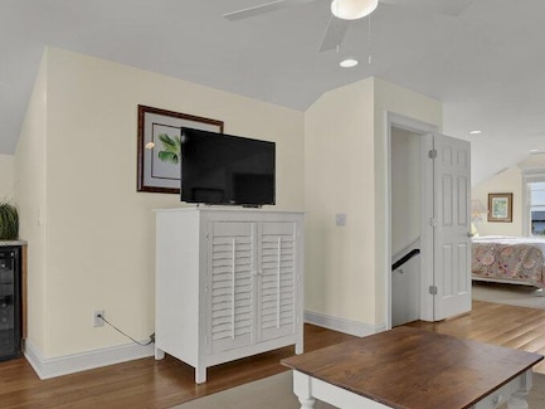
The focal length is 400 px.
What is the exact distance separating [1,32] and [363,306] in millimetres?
3642

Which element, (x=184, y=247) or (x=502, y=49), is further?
(x=502, y=49)

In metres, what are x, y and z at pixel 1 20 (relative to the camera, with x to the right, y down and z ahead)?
(-1.73, -1.17, 2.43)

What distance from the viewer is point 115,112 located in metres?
2.99

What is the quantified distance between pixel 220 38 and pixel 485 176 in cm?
777

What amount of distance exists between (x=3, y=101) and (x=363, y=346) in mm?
3167

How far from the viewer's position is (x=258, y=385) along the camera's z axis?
2.60m

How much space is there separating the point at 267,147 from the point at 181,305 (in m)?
1.52

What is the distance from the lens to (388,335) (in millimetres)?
2298

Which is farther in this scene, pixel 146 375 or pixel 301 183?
pixel 301 183

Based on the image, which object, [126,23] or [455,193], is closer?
[126,23]

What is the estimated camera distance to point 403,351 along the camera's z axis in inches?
79.0

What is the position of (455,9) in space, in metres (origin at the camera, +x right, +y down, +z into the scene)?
(0.91, -0.98, 2.14)

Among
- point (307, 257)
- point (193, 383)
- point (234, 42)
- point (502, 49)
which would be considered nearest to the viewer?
point (193, 383)

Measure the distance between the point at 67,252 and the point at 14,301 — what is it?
0.78 meters

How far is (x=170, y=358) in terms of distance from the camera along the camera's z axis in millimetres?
3069

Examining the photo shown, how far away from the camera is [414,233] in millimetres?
4778

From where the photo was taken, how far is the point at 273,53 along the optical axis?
3.38m

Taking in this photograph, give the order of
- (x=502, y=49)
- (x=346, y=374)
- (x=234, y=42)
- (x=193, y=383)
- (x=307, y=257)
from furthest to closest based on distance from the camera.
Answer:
(x=307, y=257)
(x=502, y=49)
(x=234, y=42)
(x=193, y=383)
(x=346, y=374)

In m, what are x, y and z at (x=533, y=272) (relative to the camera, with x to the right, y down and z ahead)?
(3.91, 1.04, 6.40)

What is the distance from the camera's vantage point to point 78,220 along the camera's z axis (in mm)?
2755

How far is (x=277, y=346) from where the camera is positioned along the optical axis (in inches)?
121

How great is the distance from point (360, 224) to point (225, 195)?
1480 mm
